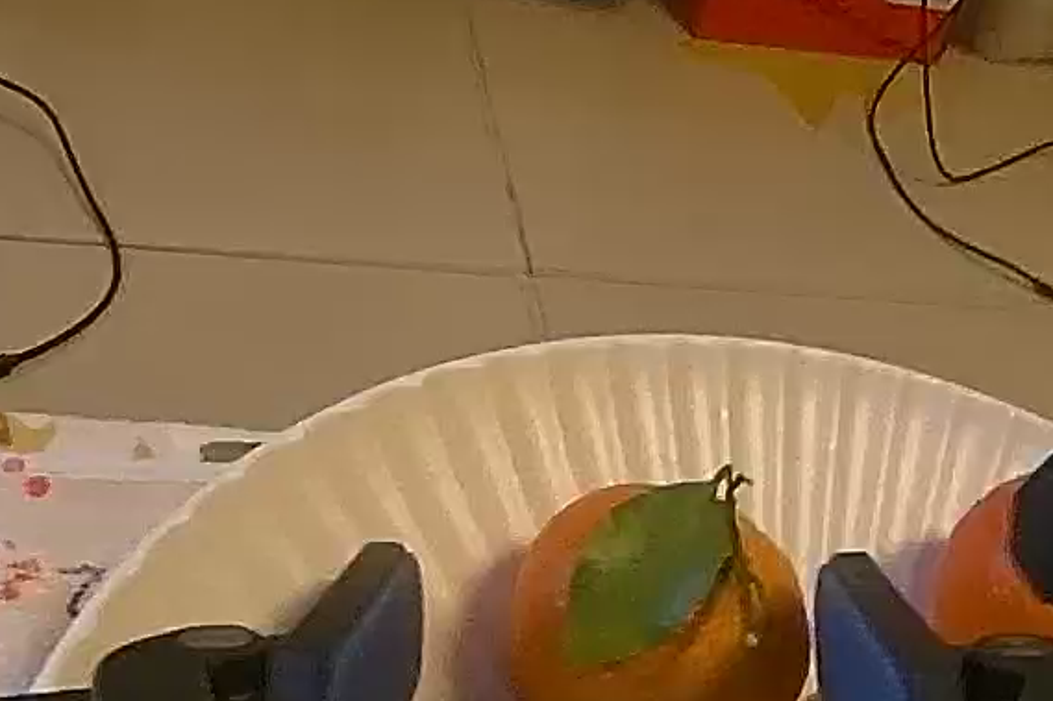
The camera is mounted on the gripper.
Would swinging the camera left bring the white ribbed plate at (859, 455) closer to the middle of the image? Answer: no
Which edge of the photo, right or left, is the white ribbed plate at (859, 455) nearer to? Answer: right
